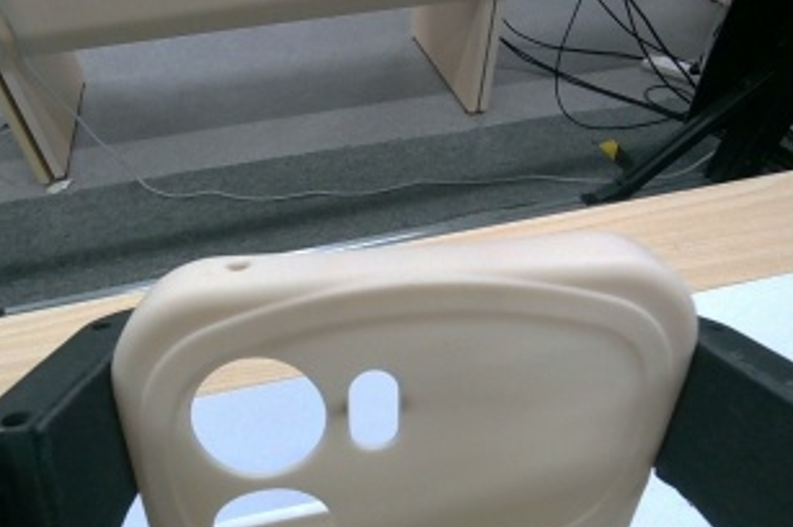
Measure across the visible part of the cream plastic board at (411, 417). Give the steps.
Real size ≈ 8.0 cm
Edge pixels: (122, 420), (667, 416)
Size in the image = √((667 − 122)² + (420 − 416)²) = 545 px
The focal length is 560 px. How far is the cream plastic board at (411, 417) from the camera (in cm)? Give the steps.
Depth = focal length × real size ÷ size in the image = 560 × 8.0 ÷ 545 = 8.2 cm
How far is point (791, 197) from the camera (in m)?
0.38
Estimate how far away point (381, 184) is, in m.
1.47
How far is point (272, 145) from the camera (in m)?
1.60
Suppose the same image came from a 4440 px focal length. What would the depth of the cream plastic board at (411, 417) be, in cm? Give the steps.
Depth = focal length × real size ÷ size in the image = 4440 × 8.0 ÷ 545 = 65.2 cm
